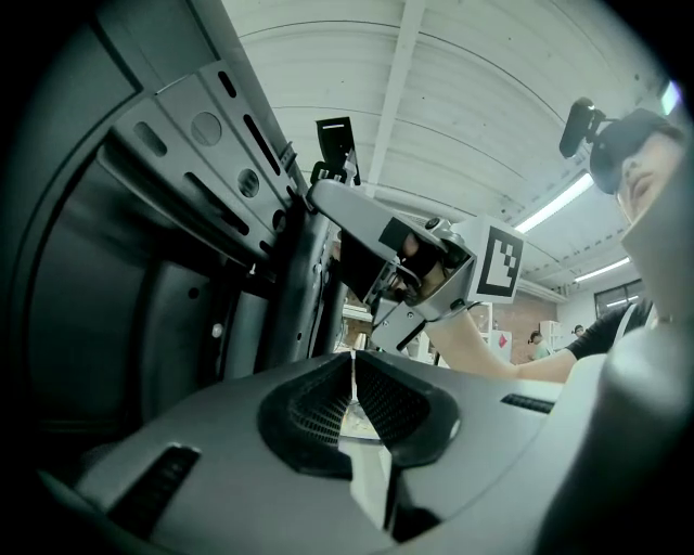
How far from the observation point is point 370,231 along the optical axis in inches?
4.41

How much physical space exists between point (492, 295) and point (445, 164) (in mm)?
1848

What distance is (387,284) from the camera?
0.166m

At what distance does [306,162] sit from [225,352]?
207.8 cm

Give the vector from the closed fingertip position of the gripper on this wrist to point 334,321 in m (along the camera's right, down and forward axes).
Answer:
(-0.051, 0.057, 0.278)

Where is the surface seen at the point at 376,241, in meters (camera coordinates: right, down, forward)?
(0.017, -0.024, 0.113)

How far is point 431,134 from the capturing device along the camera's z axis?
110.7cm

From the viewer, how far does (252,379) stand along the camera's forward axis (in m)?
0.066

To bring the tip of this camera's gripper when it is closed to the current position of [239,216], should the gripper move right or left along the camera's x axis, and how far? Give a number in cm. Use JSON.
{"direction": "left", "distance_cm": 12.0}

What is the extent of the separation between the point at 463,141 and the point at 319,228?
5.745 feet

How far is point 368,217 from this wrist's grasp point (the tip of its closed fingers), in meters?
0.094

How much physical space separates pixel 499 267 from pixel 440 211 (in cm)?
228.2

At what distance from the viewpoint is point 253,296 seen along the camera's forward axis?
0.227 metres

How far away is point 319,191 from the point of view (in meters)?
0.111

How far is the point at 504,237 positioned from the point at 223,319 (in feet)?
1.017

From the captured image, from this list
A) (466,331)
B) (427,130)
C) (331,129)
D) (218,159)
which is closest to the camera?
(218,159)

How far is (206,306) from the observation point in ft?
0.508

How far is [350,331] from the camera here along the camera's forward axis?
82.33 inches

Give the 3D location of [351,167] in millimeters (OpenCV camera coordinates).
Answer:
(-2, -315, 427)

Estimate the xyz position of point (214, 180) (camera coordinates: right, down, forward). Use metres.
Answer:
(-0.118, -0.082, 0.104)

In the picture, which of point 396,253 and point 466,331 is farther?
point 466,331

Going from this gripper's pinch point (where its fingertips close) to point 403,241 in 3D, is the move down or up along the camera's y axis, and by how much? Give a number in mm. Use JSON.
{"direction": "up", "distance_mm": 78}

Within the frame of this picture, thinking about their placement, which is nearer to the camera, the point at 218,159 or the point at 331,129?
the point at 218,159

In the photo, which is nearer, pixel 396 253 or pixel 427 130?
pixel 396 253

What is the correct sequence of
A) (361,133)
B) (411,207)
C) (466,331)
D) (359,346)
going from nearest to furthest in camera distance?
1. (466,331)
2. (361,133)
3. (359,346)
4. (411,207)

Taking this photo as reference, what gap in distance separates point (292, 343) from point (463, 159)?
1.961 m

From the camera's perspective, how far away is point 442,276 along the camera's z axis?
12.4 centimetres
